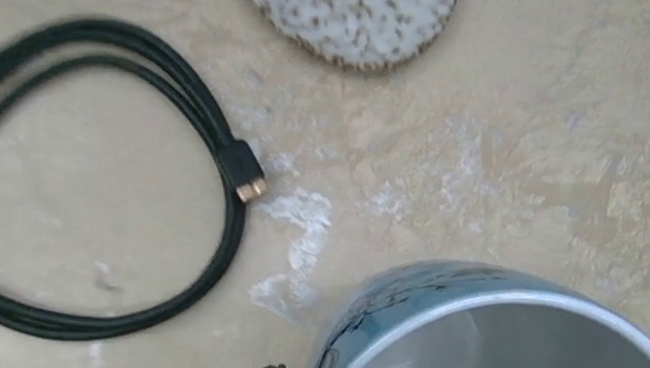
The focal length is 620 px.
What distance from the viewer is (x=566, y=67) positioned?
0.972 feet

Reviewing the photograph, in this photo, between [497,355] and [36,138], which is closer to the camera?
[497,355]

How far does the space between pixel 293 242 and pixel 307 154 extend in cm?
4.0

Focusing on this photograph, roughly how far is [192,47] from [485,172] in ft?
0.48

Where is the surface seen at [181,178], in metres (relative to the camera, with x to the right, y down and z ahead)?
(-0.063, -0.002, 0.272)

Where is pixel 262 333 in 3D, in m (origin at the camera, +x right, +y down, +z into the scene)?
(-0.027, 0.064, 0.259)

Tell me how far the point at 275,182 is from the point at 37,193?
10.3cm

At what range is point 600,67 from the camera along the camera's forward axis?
298 mm

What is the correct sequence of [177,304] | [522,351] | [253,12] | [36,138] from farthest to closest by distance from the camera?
[253,12]
[36,138]
[177,304]
[522,351]

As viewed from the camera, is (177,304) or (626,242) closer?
(177,304)

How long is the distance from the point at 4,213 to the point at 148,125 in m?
0.07

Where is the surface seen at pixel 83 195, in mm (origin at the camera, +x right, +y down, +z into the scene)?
(-105, 5, 268)

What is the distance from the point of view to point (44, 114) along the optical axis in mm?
275

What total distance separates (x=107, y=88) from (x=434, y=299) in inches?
8.14

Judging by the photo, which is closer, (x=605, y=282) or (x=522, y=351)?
(x=522, y=351)

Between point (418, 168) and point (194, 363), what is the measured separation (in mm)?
130

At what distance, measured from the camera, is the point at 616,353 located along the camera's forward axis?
0.468 feet

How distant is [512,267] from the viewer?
27.3cm

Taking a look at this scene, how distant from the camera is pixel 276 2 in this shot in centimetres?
28.5

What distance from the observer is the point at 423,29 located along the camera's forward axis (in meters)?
0.29

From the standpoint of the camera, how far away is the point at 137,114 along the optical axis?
0.28 m

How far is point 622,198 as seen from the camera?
0.28 meters

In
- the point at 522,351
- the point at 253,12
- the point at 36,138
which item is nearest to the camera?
the point at 522,351
